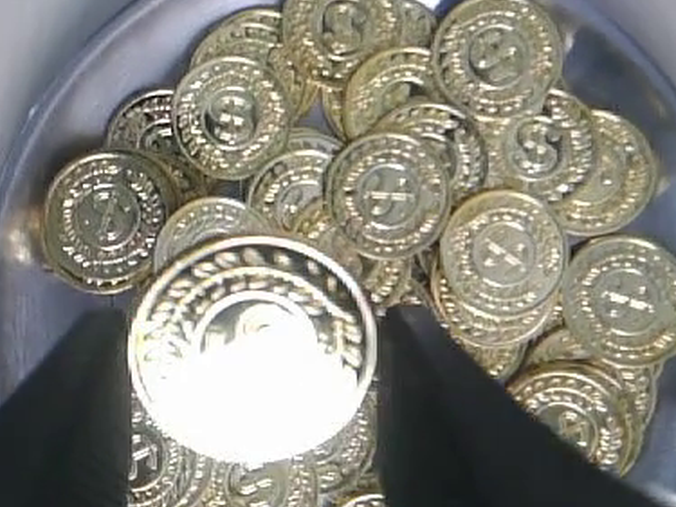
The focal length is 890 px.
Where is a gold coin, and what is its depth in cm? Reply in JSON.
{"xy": [110, 199], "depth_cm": 24.1}
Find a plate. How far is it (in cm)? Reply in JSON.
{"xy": [22, 307], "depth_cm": 24.3}
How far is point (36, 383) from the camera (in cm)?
9.5
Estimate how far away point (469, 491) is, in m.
0.08
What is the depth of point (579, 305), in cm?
24.3
